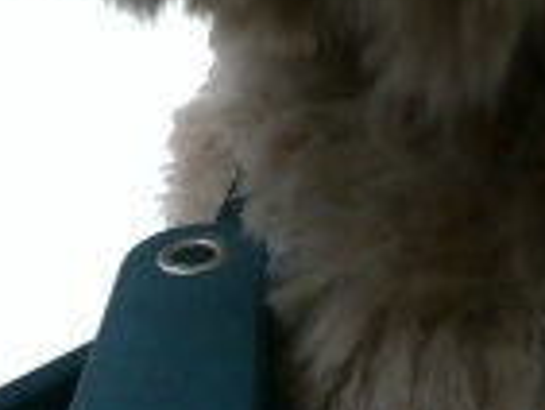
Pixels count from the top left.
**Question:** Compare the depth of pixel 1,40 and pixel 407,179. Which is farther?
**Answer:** Pixel 1,40

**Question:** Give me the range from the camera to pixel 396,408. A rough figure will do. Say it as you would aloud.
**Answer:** Seven centimetres

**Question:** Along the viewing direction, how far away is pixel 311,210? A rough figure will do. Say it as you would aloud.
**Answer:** Eight centimetres

